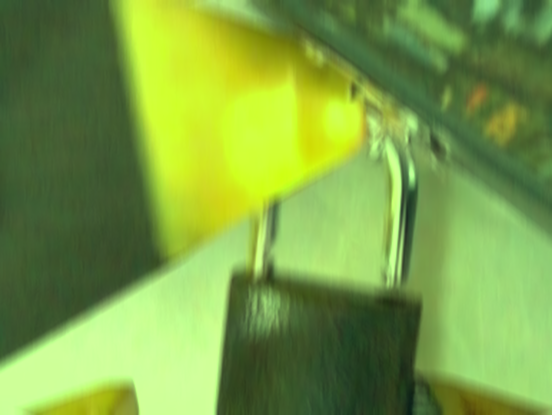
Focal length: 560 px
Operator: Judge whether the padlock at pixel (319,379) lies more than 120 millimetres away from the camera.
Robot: no
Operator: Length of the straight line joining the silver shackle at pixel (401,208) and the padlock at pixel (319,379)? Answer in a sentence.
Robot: They're about 30 millimetres apart.
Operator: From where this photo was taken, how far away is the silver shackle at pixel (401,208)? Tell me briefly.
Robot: Estimated at 91 millimetres.
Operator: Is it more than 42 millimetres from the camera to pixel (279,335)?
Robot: yes
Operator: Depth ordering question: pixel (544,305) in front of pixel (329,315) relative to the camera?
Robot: no
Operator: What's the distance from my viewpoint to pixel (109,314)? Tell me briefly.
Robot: Estimated at 166 millimetres.
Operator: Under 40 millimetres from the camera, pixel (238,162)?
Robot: no
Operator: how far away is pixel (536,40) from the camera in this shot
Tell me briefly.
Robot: Around 51 millimetres.
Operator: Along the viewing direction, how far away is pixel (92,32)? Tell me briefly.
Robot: 67 millimetres.
